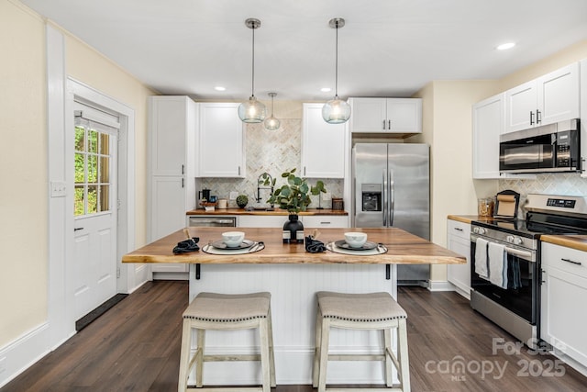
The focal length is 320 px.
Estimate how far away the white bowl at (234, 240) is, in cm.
181.8
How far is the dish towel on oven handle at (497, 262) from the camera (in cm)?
273.4
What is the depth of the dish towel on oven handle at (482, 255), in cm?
297.7
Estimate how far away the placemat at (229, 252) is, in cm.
177.9
